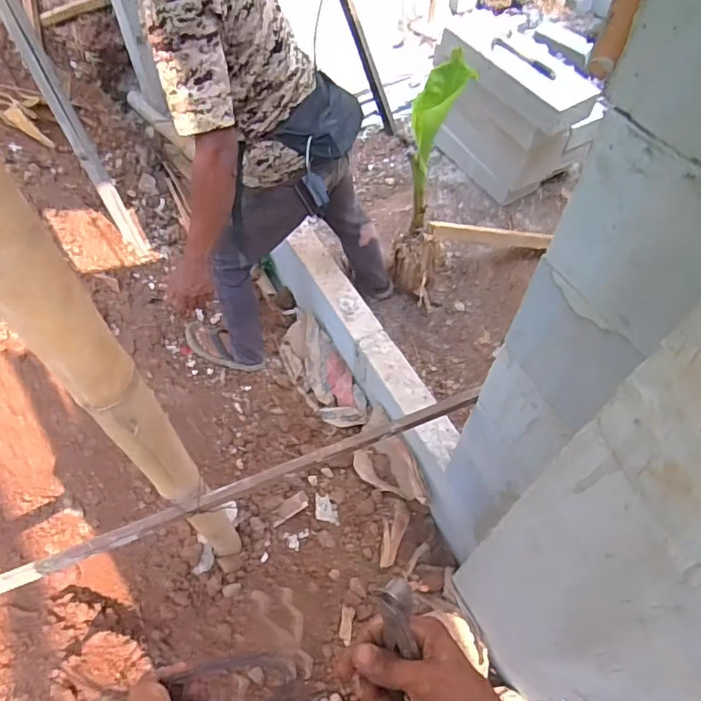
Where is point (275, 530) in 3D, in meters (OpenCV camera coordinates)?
(-0.196, 0.472, 1.351)

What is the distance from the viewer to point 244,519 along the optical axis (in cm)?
133.0

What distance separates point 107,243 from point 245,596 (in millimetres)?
1137

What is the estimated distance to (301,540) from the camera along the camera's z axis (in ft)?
4.517

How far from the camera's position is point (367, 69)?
6.986 feet

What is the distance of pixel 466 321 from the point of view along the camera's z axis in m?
1.808

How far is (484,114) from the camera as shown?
184.1 cm

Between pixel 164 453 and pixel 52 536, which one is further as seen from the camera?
pixel 52 536

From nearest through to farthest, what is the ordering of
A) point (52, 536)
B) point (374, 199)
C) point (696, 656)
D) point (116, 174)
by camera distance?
point (696, 656) → point (52, 536) → point (116, 174) → point (374, 199)

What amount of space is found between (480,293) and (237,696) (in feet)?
4.507

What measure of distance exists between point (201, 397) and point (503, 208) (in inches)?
51.01

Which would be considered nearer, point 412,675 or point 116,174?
point 412,675

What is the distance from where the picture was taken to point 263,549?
4.300ft

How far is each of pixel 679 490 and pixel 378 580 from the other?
103.6cm

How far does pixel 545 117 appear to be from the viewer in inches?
62.52

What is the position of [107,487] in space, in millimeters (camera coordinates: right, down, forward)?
(-578, 326, 1225)

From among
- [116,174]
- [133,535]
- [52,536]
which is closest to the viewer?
[133,535]

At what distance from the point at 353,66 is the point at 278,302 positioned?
1041mm

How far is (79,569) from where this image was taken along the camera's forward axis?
1127mm

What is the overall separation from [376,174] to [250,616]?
1763 mm

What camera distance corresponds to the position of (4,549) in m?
1.049

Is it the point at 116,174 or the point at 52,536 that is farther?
the point at 116,174

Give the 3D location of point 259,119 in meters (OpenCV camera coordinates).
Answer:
(-0.178, -0.454, 1.011)
